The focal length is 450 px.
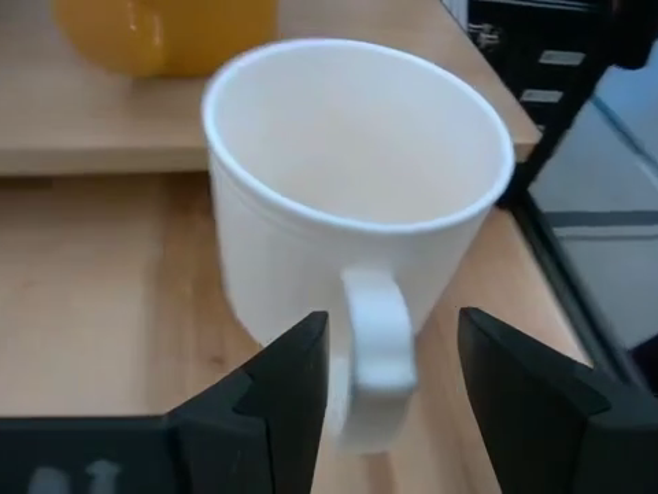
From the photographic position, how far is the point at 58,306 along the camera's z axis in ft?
0.573

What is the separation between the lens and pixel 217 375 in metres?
0.165

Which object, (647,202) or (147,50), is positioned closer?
(147,50)

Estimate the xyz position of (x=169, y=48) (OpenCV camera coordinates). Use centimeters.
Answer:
(-6.5, -8.0, 18.3)

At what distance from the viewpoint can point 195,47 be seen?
18.9cm

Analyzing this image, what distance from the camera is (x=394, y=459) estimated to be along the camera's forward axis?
0.154m

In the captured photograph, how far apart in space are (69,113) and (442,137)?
144mm

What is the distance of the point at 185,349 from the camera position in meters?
0.170

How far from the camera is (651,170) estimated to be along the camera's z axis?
69.64 inches

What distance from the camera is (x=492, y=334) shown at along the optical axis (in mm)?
87

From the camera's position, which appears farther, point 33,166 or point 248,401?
point 33,166

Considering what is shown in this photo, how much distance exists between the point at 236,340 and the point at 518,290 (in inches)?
5.29

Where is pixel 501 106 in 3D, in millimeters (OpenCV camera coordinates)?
(89, -73, 226)

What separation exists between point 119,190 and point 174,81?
0.059m

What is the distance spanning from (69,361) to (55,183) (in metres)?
0.096

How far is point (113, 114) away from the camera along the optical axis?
18.1 centimetres

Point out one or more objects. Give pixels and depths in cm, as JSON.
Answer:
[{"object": "yellow-orange mug", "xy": [162, 21], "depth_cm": 17.4}]

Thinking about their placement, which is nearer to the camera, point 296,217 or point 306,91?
point 296,217
